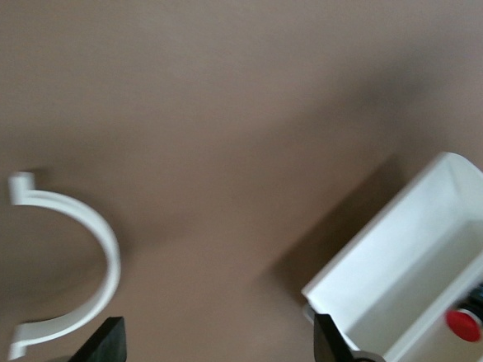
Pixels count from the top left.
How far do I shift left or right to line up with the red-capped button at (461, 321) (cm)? right 26
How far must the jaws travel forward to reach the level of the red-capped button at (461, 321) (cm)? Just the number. 19
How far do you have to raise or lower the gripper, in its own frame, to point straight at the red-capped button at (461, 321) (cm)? down 9
